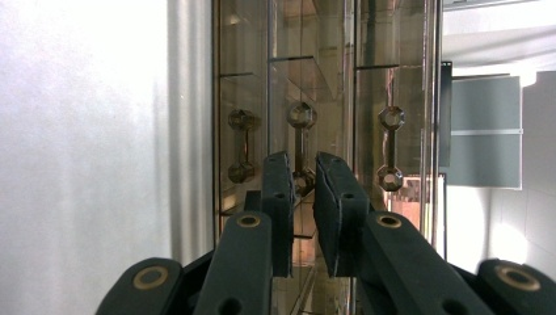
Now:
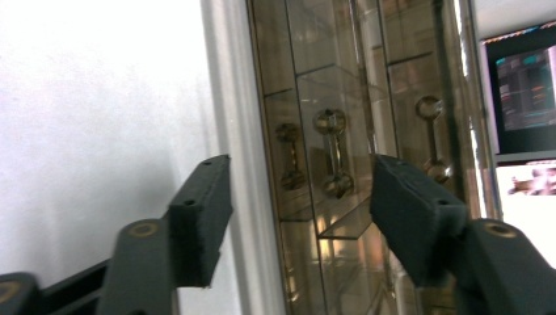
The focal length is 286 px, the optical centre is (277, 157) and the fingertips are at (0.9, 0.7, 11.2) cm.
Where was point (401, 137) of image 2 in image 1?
[363, 141]
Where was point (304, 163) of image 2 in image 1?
[259, 155]
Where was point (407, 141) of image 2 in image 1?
[369, 146]
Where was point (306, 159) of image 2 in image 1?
[264, 151]
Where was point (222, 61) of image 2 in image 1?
[179, 24]
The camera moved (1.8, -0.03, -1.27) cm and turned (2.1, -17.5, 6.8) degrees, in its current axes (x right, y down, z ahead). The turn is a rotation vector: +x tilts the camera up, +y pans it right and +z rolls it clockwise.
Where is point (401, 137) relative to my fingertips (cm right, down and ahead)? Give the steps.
Same point in image 1: (363, 141)
Lens distortion: small
Corrected for the turn = (363, 141) rotated by (-2.1, 17.5, -6.8) degrees = (469, 133)
Shift in x = 469 - 401 = 68 px
Pixels from centre = 469 - 277 = 192 px
Depth = (focal length * move right - pixels from centre * move ahead) / shift = (286 * 1.8 - 192 * (-1.27)) / 68 = (514.8 - (-243.84)) / 68 = 758.64 / 68 = 11.2 cm
Right of the camera = (x - centre x) * depth / focal length = (401 - 277) * 11.2 / 286 = 4.9 cm
Down from the camera = (y - centre y) * depth / focal length = (137 - 157) * 11.2 / 286 = -0.8 cm
From the fingertips = (right, down, depth) - fingertips = (4.9, -0.8, 11.2) - (0.9, 0.7, 11.2) = (4.0, -1.5, 0.0) cm
Between the fingers? maybe
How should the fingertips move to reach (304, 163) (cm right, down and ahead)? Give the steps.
Same point in image 1: (259, 155)
Lens distortion: small
Corrected for the turn = (259, 155) rotated by (-2.1, 17.5, -6.8) degrees = (348, 163)
Shift in x = 348 - 304 = 44 px
Pixels from centre = 348 - 277 = 71 px
Depth = (focal length * move right - pixels from centre * move ahead) / shift = (286 * 1.8 - 71 * (-1.27)) / 44 = (514.8 - (-90.17)) / 44 = 604.97 / 44 = 13.7 cm
Right of the camera = (x - centre x) * depth / focal length = (304 - 277) * 13.7 / 286 = 1.3 cm
Down from the camera = (y - centre y) * depth / focal length = (163 - 157) * 13.7 / 286 = 0.3 cm
From the fingertips = (right, down, depth) - fingertips = (1.3, 0.3, 13.7) - (0.9, 0.7, 11.2) = (0.4, -0.4, 2.5) cm
Between the fingers? no
